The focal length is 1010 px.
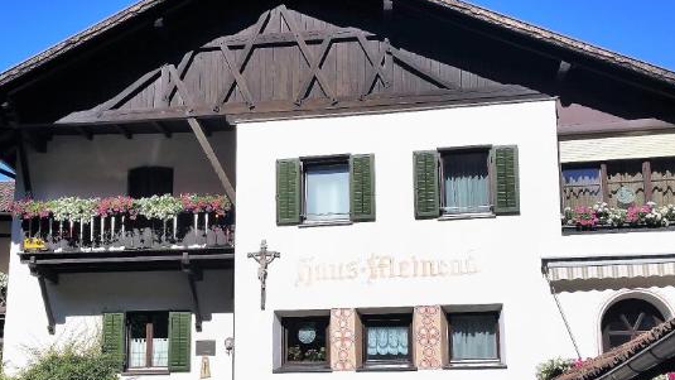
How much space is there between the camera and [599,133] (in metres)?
19.4

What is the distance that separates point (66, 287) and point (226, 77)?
5760 mm

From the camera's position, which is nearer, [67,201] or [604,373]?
[604,373]

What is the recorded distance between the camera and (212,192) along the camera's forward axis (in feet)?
71.6

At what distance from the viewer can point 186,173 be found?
22141mm

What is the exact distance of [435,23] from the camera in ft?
67.4

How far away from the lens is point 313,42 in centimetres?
2082

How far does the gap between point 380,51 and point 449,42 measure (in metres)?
1.38

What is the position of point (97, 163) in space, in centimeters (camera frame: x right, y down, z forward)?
(-535, -60, 2235)

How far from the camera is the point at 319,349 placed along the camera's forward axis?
19.3m

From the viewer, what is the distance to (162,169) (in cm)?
2230

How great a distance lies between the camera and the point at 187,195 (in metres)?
20.9

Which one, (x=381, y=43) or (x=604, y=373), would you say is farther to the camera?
(x=381, y=43)

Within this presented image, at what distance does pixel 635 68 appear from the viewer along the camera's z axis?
1886cm

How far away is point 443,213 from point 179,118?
224 inches

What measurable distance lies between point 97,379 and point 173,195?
14.3 feet

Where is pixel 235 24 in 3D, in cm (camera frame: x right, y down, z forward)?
(-216, -346, 2137)

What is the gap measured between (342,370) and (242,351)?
1978mm

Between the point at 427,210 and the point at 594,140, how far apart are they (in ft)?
11.3

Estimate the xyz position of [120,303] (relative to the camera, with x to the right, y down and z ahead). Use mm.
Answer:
(-4700, 2452, 21544)

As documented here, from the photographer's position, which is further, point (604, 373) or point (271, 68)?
point (271, 68)
